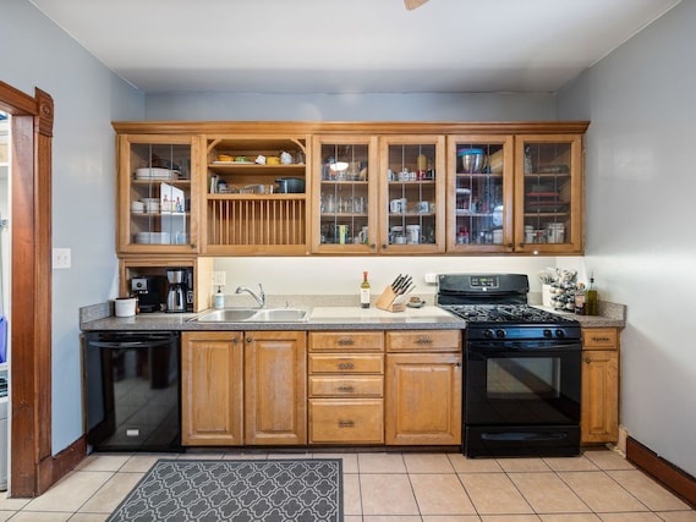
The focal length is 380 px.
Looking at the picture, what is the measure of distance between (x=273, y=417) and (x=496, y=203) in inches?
85.6

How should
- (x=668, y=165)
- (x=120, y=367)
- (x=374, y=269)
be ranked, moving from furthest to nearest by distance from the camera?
(x=374, y=269)
(x=120, y=367)
(x=668, y=165)

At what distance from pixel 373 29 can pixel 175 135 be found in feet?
5.16

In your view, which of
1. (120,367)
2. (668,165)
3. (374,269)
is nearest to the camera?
(668,165)

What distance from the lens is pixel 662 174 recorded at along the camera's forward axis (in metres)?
2.08

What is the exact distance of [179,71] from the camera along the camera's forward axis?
9.01 feet

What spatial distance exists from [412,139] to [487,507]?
233 centimetres

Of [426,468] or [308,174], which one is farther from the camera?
[308,174]

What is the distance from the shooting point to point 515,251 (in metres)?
2.77

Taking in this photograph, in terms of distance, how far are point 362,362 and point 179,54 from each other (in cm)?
237

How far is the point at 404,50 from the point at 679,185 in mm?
1767

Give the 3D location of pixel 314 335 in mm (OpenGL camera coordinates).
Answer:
(-213, -484, -2445)

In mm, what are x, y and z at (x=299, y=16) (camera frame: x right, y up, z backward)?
(-273, 1371, -2114)

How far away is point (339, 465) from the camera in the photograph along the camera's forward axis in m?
2.32

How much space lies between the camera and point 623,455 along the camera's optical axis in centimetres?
237

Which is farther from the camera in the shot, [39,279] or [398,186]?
[398,186]

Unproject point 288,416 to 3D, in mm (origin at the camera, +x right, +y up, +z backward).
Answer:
(-387, -1007, -2446)

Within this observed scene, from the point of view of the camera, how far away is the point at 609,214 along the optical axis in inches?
98.3

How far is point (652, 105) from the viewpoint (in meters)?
2.14

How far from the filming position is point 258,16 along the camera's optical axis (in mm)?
2115

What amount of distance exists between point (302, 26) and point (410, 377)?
7.35 feet

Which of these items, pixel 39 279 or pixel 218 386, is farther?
pixel 218 386

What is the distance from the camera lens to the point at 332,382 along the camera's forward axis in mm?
2443
